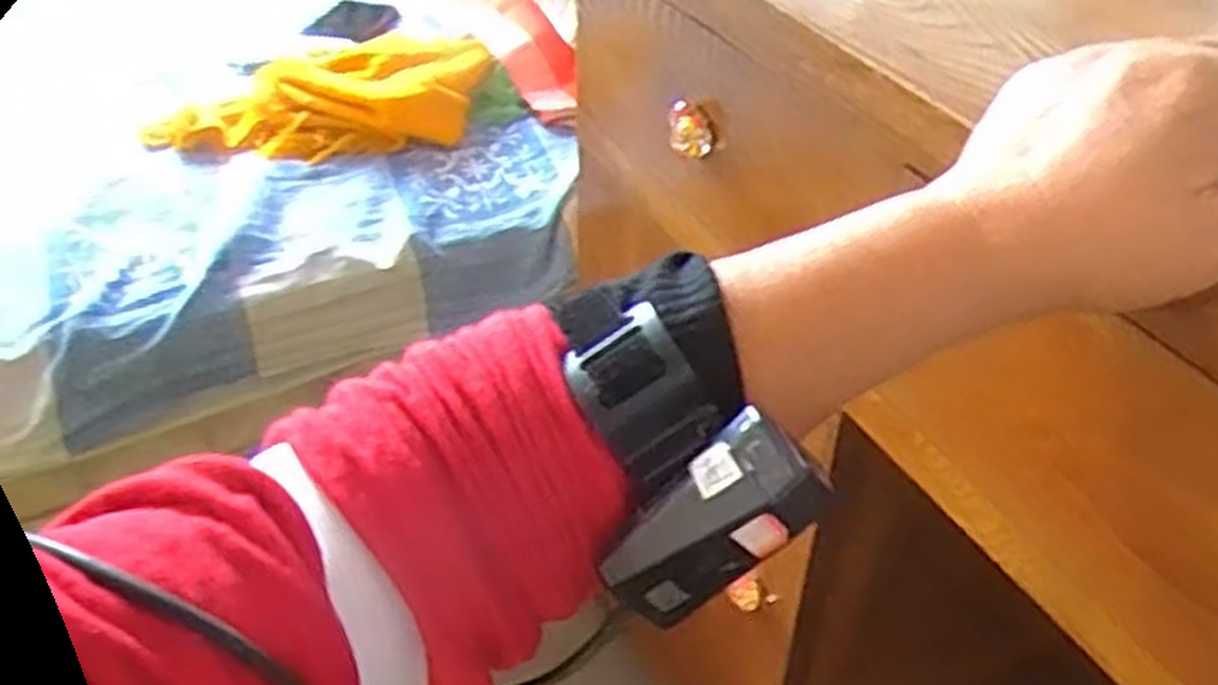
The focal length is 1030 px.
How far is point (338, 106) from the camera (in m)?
0.930
